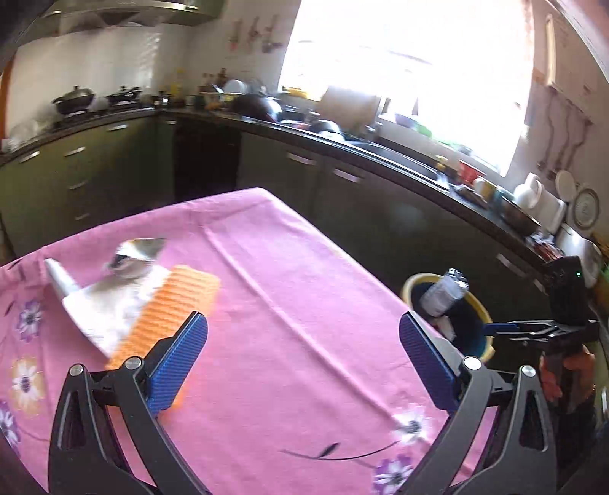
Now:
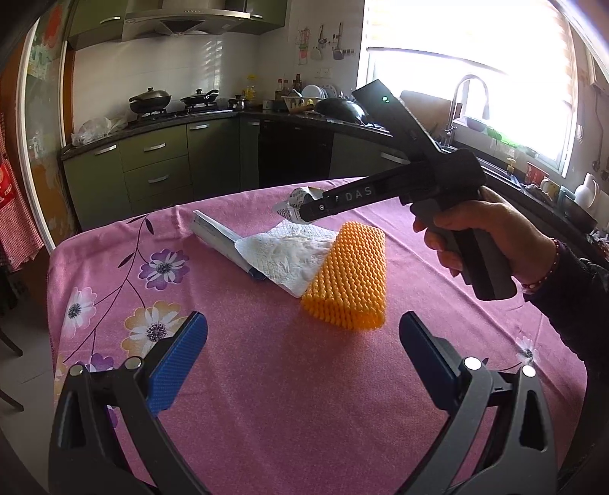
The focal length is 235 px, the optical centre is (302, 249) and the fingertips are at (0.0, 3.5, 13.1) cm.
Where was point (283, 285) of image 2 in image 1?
[99, 346]
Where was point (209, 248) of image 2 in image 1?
[58, 299]
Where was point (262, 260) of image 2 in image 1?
[87, 317]
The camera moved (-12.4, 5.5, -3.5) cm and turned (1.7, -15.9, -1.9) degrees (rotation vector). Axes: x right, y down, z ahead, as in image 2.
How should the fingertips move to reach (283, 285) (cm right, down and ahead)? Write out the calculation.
Same point in image 1: (99, 346)
Lens distortion: too large to triangulate
Depth ≈ 21.6 cm
Right of the camera = (x − centre x) × depth / focal length = (283 − 302) × 21.6 / 235 = -1.7 cm
Down from the camera = (y − centre y) × depth / focal length = (285 − 249) × 21.6 / 235 = 3.3 cm
Offset = (right, down, depth) − fingertips = (-1.7, 3.3, 21.6) − (0.0, 3.5, 13.1) = (-1.7, -0.2, 8.5) cm
Is that point where the fingertips would close? no
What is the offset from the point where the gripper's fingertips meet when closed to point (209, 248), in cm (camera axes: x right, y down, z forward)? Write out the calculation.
Same point in image 1: (58, 299)
Lens distortion: too large to triangulate
Depth ≈ 26.2 cm
Right of the camera ≈ -11.0 cm
Down from the camera ≈ -0.1 cm
Offset = (right, down, depth) − fingertips = (-11.0, -0.1, 26.2) − (0.0, 3.5, 13.1) = (-11.0, -3.6, 13.1) cm
Is that point where the fingertips would close? no
